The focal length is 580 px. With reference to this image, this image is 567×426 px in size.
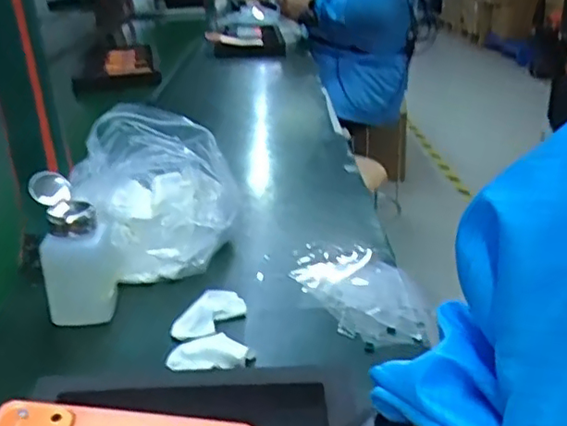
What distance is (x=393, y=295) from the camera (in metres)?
0.55

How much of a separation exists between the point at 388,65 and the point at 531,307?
1.72 meters

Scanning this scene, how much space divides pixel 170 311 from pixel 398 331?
8.26 inches

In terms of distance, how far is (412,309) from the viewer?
21.09 inches

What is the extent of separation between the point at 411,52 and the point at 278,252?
1.51m

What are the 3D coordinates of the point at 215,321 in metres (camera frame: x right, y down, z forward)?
(-0.060, 0.096, 0.512)

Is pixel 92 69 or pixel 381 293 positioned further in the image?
pixel 92 69

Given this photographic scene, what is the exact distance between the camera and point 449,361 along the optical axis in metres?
0.27

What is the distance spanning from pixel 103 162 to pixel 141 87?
85.6 cm

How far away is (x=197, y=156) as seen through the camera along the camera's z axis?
594 mm

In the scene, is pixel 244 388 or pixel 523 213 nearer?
pixel 523 213

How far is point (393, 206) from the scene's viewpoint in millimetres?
2441

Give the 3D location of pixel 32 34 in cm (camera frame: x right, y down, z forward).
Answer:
(-23.5, -16.7, 54.2)

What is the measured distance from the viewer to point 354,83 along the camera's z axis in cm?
183.3

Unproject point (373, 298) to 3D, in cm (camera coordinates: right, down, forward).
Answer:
(8.5, 8.1, 55.0)

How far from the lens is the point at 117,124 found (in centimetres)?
59.5

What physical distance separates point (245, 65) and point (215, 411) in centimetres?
136.3

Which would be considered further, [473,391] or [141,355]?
[141,355]

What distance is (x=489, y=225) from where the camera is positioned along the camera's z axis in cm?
25.9

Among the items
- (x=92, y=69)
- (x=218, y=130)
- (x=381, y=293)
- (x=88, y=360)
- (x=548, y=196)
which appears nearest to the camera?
(x=548, y=196)

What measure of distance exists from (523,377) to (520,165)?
0.297 feet

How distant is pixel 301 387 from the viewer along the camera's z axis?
1.322 feet

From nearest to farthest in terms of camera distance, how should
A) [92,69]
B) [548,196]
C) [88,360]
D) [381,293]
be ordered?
[548,196] → [88,360] → [381,293] → [92,69]
